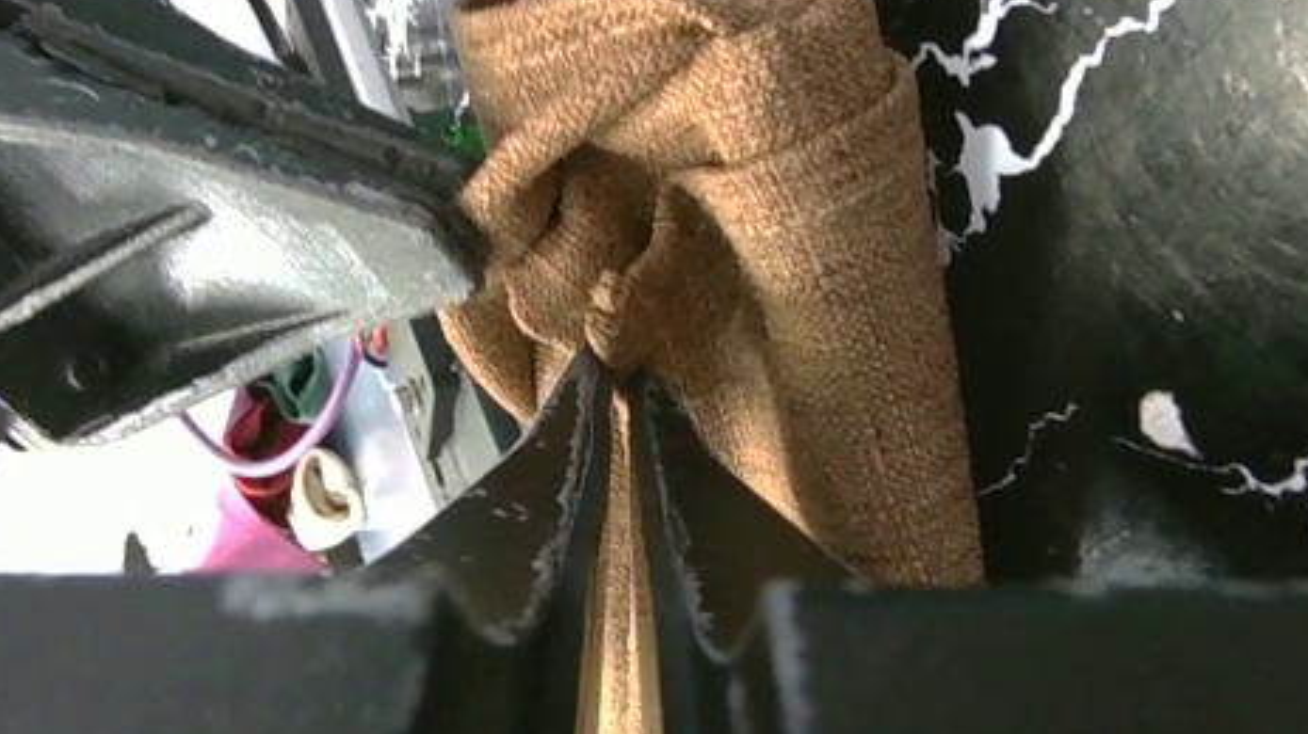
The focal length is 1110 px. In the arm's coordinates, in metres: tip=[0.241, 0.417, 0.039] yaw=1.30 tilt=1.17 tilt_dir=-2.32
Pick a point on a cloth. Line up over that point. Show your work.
Cloth: pixel (696, 199)
Spot straight below the gripper: (792, 338)
Gap right in the image ≈ 0.014 m (measured parallel to the ground, though from here the point appears left of the landing spot)
Gap up in the image ≈ 0.031 m
Image right, in the arm's axes = (cos(yaw), sin(yaw)) = (cos(1.30), sin(1.30)) = (0.267, 0.964)
Image up, in the arm's axes = (-sin(yaw), cos(yaw)) = (-0.964, 0.267)
Move = gap right · image right + gap up · image up = 0.014 · (0.267, 0.964) + 0.031 · (-0.964, 0.267) = (-0.026, 0.022) m
Goal = tip + move = (0.241, 0.417) + (-0.026, 0.022) = (0.215, 0.439) m
Length of the move = √((-0.026)² + 0.022²) = 0.034 m
Lined up before moving (within 0.02 m)? 0.034 ≥ 0.02, so no
